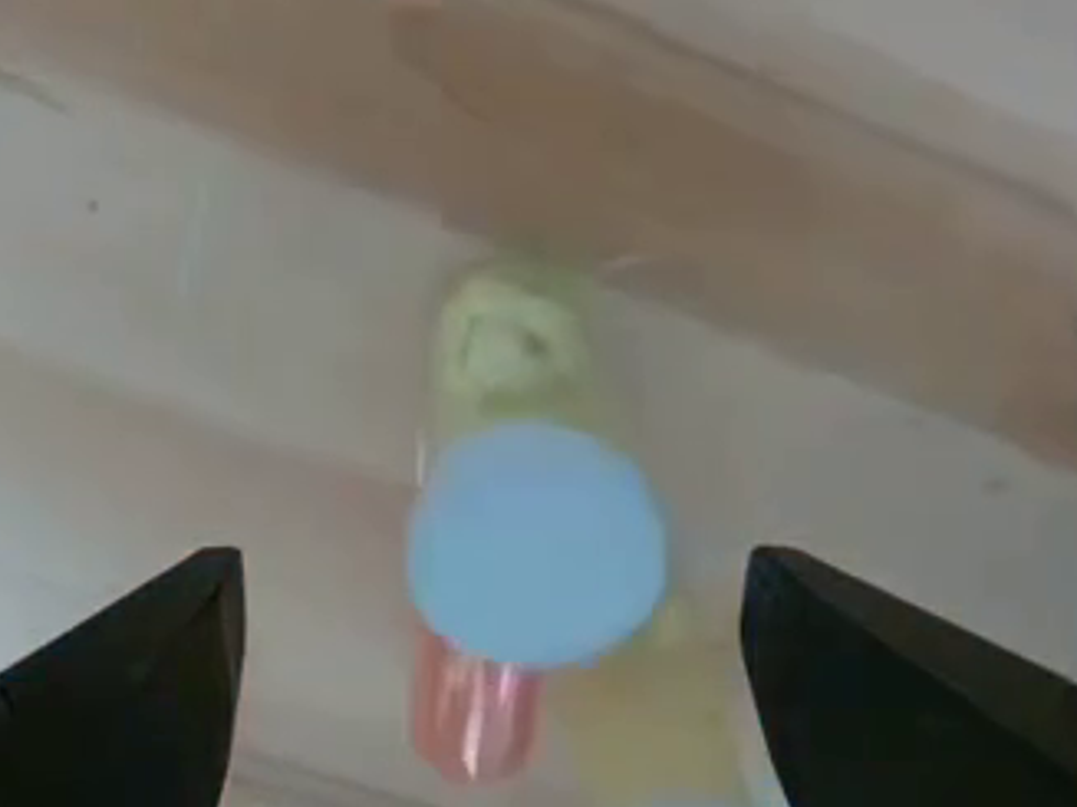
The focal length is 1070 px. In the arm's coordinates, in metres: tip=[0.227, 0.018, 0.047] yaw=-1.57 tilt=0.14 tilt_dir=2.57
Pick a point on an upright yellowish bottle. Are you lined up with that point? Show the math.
Upright yellowish bottle: pixel (538, 525)
Going straight down, the gripper lands at: (500, 587)
Error right in the picture ≈ 0.004 m
Error up in the picture ≈ 0.007 m
Picture right, in the arm's axes = (cos(yaw), sin(yaw)) = (cos(-1.57), sin(-1.57)) = (0.001, -1.000)
Picture up, in the arm's axes = (-sin(yaw), cos(yaw)) = (1.000, 0.001)
Move = error right × picture right + error up × picture up = 0.004 × (0.001, -1.000) + 0.007 × (1.000, 0.001) = (0.007, -0.004) m
New position = tip + move = (0.227, 0.018) + (0.007, -0.004) = (0.234, 0.014) m
Length of the move = √(0.007² + (-0.004)²) = 0.008 m
Lined up (within 0.02 m)? 0.008 < 0.02, so yes
